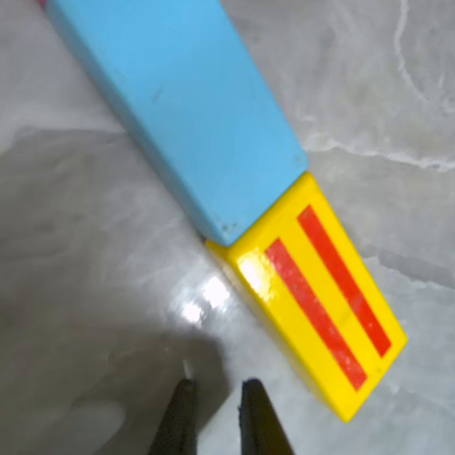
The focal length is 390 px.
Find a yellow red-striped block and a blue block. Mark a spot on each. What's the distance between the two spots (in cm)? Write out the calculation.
Yellow red-striped block: pixel (295, 263), depth ≈ 9.2 cm
Blue block: pixel (136, 13), depth ≈ 7.4 cm
Gap across the image ≈ 5.8 cm
Depth gap = 9.2 − 7.4 = 1.8 cm
Straight-line distance = √(gap across the image² + depth gap²) = √(5.8² + 1.8²) = 6.1 cm
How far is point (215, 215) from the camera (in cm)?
8.3
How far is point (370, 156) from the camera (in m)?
0.119
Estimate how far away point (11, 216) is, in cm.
8.0
